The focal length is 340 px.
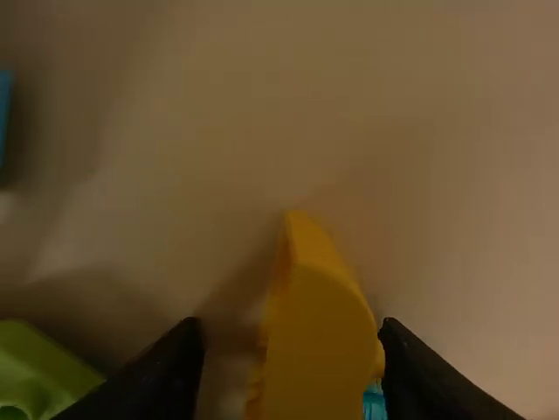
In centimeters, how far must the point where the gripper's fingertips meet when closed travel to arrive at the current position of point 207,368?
2.7

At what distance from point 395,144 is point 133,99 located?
63 mm

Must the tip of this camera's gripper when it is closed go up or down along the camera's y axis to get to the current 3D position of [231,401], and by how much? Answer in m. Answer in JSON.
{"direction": "down", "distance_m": 0.023}

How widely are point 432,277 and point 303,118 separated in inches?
2.21

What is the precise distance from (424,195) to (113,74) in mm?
80

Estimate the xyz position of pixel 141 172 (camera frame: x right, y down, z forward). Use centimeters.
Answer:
(-3.6, -1.0, 8.3)

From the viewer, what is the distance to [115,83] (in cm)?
7.7

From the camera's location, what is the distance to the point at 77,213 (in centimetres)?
8.5

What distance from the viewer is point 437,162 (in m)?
0.09

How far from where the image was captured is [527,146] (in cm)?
8.5

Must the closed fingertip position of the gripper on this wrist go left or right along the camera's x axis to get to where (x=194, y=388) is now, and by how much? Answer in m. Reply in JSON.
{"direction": "left", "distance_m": 0.024}

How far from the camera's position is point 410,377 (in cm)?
7.1

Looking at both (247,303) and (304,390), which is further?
(247,303)

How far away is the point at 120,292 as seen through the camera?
92mm

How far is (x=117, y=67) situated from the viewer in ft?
0.25

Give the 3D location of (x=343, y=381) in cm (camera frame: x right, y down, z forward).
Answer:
(1.1, 3.2, 6.5)

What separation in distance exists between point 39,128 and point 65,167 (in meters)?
0.01

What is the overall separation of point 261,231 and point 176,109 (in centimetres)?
3.6

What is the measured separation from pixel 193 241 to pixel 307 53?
53mm

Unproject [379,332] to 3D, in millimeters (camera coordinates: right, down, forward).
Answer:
(27, 34, 98)

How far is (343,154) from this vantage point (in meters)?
0.08

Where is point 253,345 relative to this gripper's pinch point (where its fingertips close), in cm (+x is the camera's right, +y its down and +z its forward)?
(-1.0, 0.4, 0.4)

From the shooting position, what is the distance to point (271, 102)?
0.262 feet
